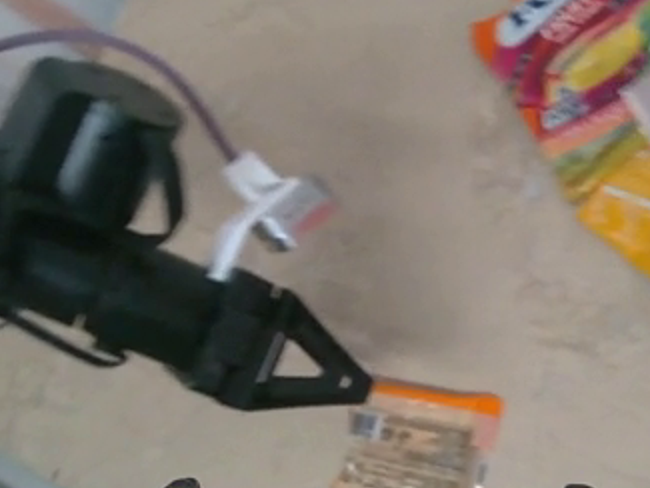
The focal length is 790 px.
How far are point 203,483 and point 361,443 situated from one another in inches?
5.40

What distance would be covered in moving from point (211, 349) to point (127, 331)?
0.144 feet

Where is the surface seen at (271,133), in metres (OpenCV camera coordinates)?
(-0.044, -0.092, 0.660)

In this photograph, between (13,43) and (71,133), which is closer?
(71,133)

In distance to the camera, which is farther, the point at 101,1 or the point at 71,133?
the point at 101,1

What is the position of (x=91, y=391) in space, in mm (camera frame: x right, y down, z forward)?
(-197, 125, 677)

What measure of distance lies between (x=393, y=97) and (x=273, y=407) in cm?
27.9

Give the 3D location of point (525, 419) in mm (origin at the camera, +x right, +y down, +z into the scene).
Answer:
(116, 101, 446)

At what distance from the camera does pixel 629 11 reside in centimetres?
46.1

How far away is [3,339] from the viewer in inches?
30.77

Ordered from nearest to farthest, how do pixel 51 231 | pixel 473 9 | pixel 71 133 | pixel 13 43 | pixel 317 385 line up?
1. pixel 71 133
2. pixel 51 231
3. pixel 317 385
4. pixel 473 9
5. pixel 13 43

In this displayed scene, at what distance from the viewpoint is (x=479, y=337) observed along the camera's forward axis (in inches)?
18.97

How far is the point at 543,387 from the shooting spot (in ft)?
1.465

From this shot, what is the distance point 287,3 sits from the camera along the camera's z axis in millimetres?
711

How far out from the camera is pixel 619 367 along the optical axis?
425mm

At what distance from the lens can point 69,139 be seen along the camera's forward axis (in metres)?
0.354

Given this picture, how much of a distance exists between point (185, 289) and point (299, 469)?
0.614ft

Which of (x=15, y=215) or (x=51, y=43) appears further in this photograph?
(x=51, y=43)

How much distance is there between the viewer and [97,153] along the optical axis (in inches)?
14.10

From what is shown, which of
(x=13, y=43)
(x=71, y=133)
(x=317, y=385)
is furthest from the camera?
(x=13, y=43)

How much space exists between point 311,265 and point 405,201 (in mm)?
86

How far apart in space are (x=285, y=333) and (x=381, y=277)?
0.486 feet

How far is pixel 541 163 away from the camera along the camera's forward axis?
0.500 meters
